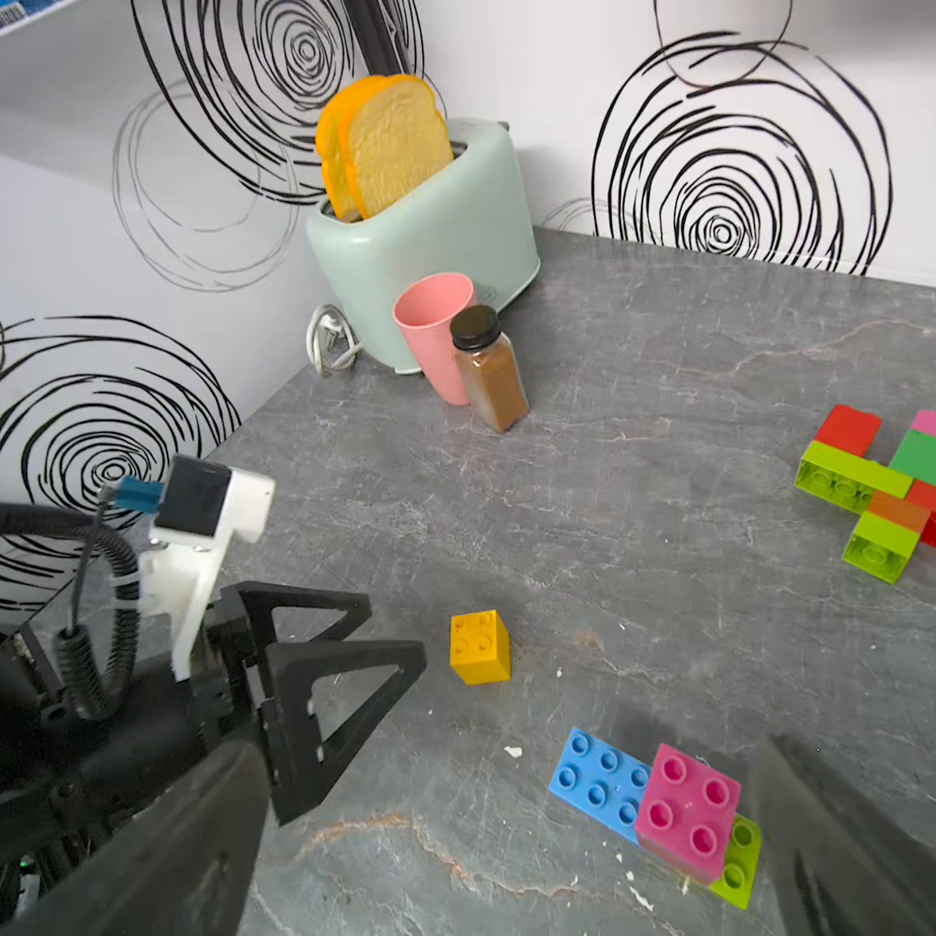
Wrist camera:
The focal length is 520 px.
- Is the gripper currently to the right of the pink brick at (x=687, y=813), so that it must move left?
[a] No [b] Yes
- a
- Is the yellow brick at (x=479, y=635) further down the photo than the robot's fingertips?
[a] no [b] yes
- a
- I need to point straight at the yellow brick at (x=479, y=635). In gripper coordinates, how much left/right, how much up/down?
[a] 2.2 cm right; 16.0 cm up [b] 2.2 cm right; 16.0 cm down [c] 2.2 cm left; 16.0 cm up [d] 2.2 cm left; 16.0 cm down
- d
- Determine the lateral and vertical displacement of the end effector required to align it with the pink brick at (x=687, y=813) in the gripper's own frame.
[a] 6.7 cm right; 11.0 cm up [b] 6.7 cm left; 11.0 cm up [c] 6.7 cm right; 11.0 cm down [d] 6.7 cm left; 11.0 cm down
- c
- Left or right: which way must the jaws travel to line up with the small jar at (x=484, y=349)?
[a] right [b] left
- b
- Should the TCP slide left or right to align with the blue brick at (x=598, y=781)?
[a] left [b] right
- b
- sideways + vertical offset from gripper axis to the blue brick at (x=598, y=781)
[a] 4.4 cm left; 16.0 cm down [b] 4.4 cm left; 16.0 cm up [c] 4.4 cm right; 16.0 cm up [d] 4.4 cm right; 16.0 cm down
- d
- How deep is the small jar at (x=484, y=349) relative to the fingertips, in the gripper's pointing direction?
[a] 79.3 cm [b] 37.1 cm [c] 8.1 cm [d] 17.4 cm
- b
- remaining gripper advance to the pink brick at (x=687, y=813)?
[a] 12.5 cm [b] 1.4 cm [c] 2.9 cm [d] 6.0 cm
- d
